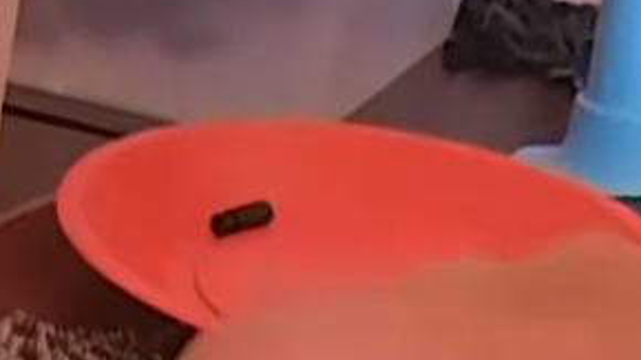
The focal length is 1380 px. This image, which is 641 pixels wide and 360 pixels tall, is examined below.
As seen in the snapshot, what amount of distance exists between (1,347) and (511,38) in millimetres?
466

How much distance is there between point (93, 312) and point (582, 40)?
0.430m

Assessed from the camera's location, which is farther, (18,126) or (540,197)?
(18,126)

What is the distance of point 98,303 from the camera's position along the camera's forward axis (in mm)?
416

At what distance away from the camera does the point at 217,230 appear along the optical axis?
1.600 feet

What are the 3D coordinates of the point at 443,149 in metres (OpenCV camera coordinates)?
(0.047, -0.012, 0.529)

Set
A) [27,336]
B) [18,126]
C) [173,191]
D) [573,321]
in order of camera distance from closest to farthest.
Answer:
[573,321] < [27,336] < [173,191] < [18,126]

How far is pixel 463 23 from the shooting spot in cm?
79.8

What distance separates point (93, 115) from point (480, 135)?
0.824 feet

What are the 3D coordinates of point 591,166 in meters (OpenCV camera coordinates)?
(0.121, -0.006, 0.621)

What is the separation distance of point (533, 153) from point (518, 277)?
486 mm

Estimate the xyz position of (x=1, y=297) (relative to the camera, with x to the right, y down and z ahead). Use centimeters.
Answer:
(-9.6, 3.5, 41.9)

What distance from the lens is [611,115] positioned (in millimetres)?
596

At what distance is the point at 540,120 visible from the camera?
779 mm

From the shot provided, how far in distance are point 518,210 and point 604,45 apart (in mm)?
101

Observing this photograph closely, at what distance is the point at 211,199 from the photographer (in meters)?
0.493

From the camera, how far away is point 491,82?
0.763 metres

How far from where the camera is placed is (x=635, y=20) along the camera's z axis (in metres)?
0.580

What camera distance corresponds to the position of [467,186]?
1.744ft

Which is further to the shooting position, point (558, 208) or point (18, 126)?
point (18, 126)

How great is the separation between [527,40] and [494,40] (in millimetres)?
20

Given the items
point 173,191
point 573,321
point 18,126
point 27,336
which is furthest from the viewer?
point 18,126
